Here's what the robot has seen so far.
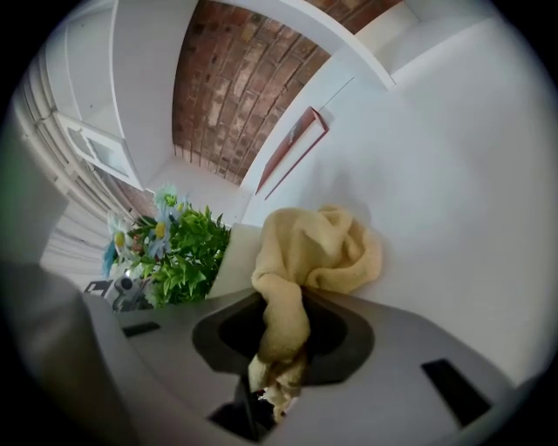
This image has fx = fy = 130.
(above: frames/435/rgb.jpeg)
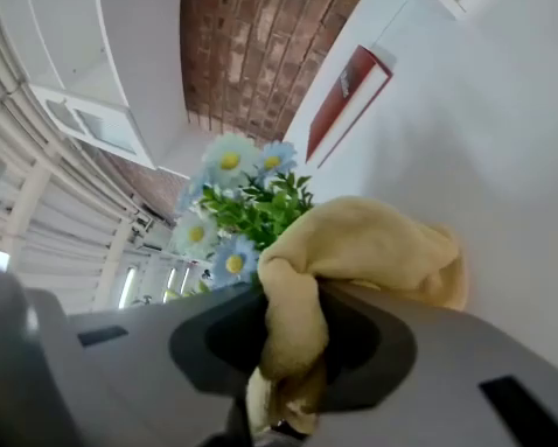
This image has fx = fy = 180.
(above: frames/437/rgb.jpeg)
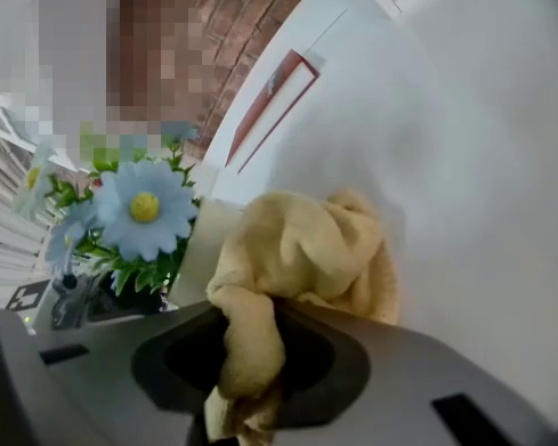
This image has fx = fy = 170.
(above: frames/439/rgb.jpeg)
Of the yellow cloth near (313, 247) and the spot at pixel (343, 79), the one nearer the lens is the yellow cloth near (313, 247).
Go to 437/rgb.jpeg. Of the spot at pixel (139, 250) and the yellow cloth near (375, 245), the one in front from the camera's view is the yellow cloth near (375, 245).
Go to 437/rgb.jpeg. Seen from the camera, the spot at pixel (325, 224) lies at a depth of 4.1 inches.
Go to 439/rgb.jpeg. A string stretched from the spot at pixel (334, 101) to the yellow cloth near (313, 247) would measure 6.4 inches.
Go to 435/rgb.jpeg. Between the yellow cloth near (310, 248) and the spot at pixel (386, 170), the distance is 3.8 inches.
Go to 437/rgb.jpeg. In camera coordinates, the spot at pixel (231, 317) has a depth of 2.9 inches.
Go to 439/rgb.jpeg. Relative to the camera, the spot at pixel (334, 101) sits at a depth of 6.4 inches.
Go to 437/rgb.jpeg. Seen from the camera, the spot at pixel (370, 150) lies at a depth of 8.4 inches.
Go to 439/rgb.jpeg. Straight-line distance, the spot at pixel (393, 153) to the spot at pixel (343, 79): 5.4 inches.
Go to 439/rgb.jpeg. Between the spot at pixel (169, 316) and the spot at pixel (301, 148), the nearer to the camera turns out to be the spot at pixel (169, 316).
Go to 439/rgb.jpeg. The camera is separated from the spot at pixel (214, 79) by 16.3 inches.
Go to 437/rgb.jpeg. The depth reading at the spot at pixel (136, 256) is 132.2 inches.
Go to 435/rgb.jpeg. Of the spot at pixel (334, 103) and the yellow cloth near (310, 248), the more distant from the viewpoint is the spot at pixel (334, 103).
